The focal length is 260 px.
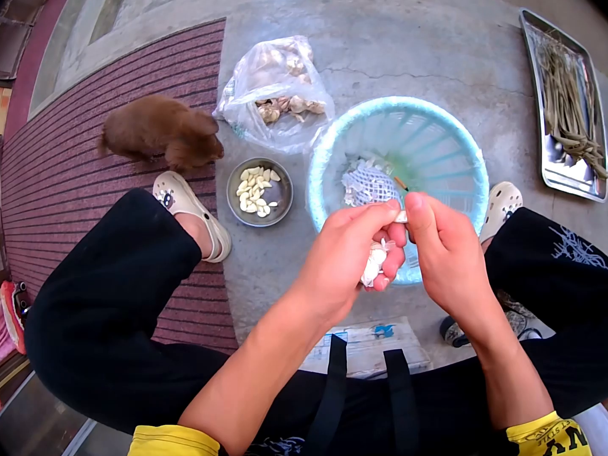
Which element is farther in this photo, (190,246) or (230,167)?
(230,167)

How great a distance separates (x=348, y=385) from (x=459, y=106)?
0.61 meters

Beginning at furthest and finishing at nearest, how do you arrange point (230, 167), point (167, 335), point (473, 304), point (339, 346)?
point (167, 335)
point (230, 167)
point (339, 346)
point (473, 304)

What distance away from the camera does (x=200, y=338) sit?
0.66m

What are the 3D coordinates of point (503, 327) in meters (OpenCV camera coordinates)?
(0.171, 0.089, 0.166)

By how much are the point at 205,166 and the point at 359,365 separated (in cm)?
53.5

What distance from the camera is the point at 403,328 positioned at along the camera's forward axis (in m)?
0.52

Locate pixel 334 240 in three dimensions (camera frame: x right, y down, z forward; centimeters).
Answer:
(2.2, 0.9, 19.3)

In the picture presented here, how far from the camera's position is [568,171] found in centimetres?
48.1

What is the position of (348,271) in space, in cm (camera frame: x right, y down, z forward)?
(3.2, 3.2, 18.8)

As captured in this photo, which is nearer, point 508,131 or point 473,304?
point 473,304

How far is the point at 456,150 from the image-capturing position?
0.32 m

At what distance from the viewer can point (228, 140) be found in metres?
0.56

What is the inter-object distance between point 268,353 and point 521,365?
0.23m

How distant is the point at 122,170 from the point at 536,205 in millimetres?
1159

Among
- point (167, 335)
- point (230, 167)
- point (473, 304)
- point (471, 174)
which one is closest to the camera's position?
point (473, 304)

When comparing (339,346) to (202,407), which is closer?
(202,407)

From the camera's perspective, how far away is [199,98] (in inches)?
21.80

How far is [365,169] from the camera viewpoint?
455 millimetres

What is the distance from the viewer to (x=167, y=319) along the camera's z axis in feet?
2.12

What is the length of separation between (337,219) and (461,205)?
0.25m

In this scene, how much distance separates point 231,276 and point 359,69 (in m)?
0.57

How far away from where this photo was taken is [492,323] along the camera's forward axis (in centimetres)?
16.4
